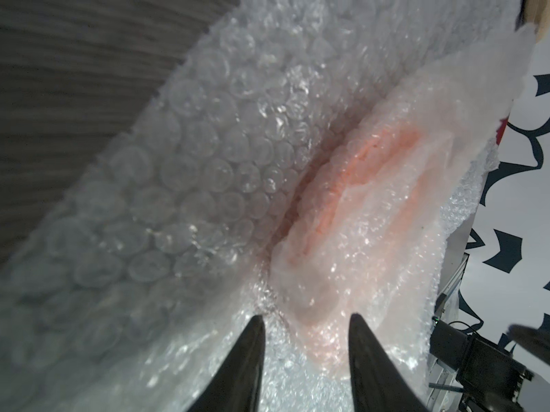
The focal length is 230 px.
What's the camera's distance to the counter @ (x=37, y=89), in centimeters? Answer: 5.8 cm
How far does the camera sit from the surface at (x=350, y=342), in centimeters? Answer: 9.0 cm
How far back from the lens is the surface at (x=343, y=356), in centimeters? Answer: 11.6 cm
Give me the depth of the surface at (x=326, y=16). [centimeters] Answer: 8.5 cm
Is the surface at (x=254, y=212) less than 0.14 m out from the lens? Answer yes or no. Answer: yes
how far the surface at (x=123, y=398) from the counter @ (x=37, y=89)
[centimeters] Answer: 9.4 cm
